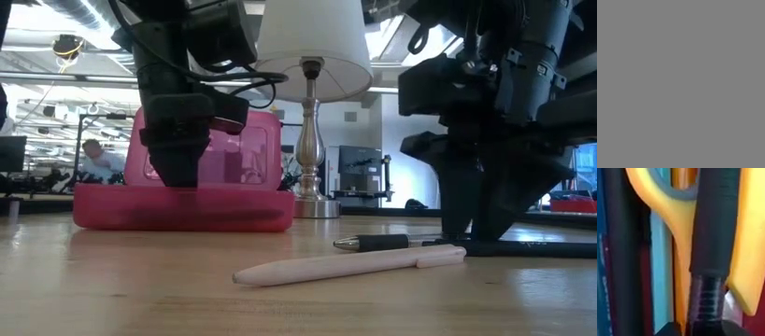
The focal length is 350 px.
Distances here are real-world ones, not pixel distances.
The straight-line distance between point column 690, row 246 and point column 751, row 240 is 0.7 inches.
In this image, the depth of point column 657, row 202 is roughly 3.7 inches.
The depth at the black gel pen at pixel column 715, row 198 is 3.5 inches.
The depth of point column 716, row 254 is 3.5 inches.
